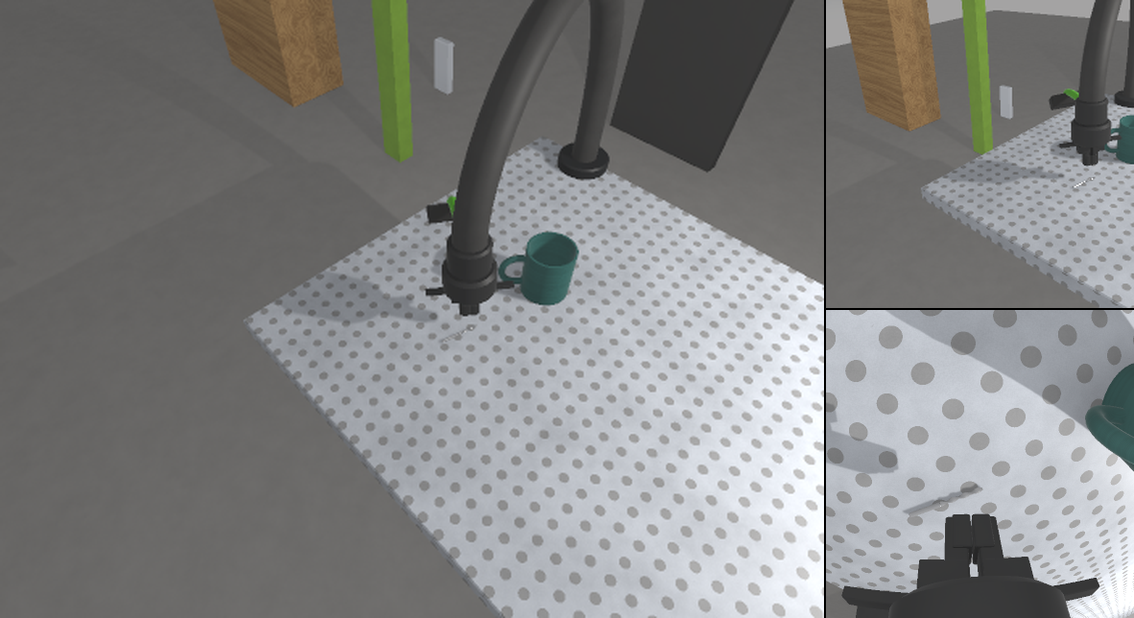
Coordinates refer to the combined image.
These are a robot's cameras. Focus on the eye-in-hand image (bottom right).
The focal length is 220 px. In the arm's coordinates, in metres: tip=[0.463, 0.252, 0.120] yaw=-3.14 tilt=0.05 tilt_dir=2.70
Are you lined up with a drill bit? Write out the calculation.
Drill bit: at (944, 503)
Going straight down, the gripper lands at: (964, 485)
Error right in the picture ≈ -0.014 m
Error up in the picture ≈ -0.014 m
Picture right, in the arm's axes = (cos(yaw), sin(yaw)) = (cos(-3.14), sin(-3.14)) = (-1.000, -0.002)
Picture up, in the arm's axes = (-sin(yaw), cos(yaw)) = (0.002, -1.000)
Move = error right × picture right + error up × picture up = -0.014 × (-1.000, -0.002) + (-0.014) × (0.002, -1.000) = (0.014, 0.014) m
New position = tip + move = (0.463, 0.252) + (0.014, 0.014) = (0.477, 0.266) m
Distance to move = √(0.014² + 0.014²) = 0.01980 m
Lined up (within 0.02 m)? 0.01980 < 0.02, so yes
